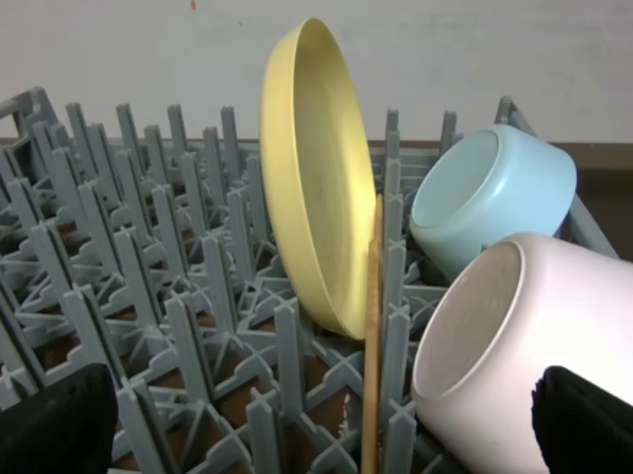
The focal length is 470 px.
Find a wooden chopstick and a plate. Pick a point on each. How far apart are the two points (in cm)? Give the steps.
Wooden chopstick: at (369, 354), depth ≈ 24.6 cm
Plate: at (315, 181), depth ≈ 30.5 cm
Offset in the image plane ≈ 10.1 cm
Depth offset = 30.5 - 24.6 = 5.9 cm
Total distance = sqrt(offset in the image plane^2 + depth offset^2) = sqrt(10.1^2 + 5.9^2) = 11.7 cm
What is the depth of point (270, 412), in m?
0.180
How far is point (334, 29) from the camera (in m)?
0.549
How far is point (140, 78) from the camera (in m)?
0.593
